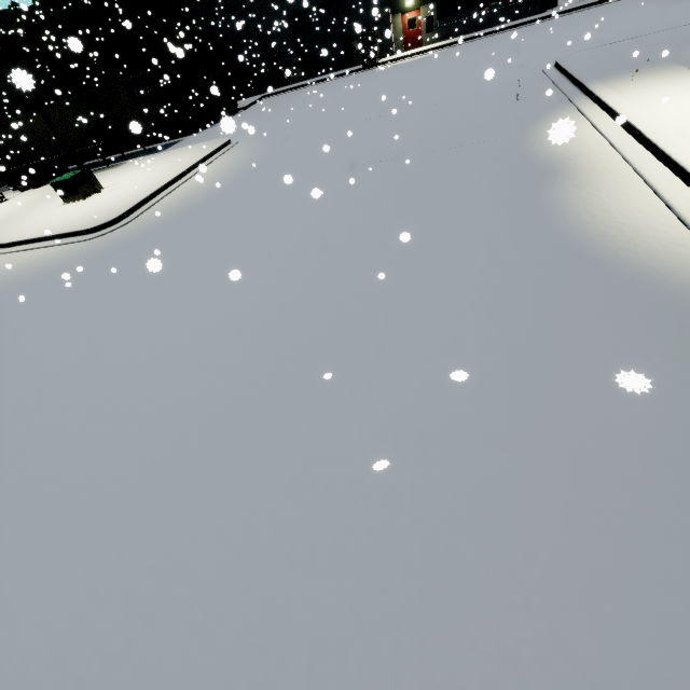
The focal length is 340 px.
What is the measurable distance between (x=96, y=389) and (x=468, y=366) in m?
5.84

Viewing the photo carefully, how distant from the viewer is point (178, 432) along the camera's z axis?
15.0 feet

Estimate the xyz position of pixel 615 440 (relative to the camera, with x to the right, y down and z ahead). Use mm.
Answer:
(2498, 883, 3191)

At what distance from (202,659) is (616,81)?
15.2m

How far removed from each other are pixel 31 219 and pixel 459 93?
65.6ft

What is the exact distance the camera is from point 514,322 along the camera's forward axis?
454cm

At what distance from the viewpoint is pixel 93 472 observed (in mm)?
4430

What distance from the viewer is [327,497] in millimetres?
3459

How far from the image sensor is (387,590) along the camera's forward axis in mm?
2795

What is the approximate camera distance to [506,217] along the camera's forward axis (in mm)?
6504

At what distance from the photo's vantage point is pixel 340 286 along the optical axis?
6.19m

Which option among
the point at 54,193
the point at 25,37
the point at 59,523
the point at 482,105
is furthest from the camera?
the point at 25,37

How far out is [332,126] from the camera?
52.3 feet

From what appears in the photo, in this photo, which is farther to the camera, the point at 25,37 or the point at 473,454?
the point at 25,37

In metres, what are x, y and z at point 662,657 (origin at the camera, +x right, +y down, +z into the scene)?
(2.03, 1.99, 2.20)

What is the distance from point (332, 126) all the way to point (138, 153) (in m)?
17.8

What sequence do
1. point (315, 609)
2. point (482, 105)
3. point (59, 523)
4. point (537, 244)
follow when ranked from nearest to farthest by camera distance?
point (315, 609) < point (59, 523) < point (537, 244) < point (482, 105)

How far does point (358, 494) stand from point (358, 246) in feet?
16.7

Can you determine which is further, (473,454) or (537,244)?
(537,244)

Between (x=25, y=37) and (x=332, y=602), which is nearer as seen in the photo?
(x=332, y=602)

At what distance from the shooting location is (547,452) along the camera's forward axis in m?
3.27

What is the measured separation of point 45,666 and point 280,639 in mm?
2165

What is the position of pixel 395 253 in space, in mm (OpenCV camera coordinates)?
(947, -1722, 6520)
